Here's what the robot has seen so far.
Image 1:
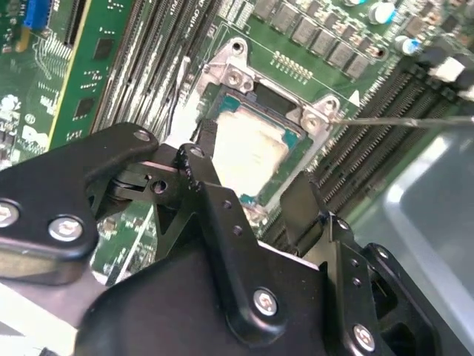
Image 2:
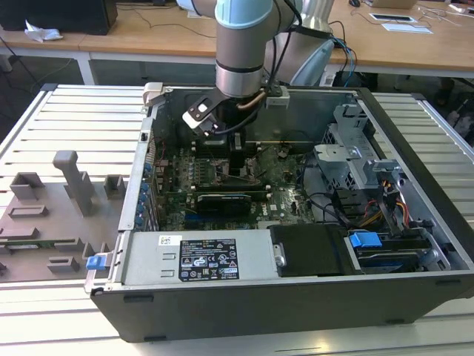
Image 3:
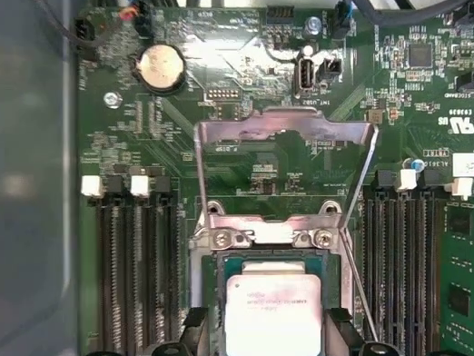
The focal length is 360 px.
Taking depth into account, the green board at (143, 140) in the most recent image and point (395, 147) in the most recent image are 0.119 meters apart.
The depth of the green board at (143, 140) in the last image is 0.170 meters.
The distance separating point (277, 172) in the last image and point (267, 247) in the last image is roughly 0.035 meters.
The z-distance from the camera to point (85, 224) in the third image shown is 0.168 meters.
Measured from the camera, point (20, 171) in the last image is 0.131 meters away.
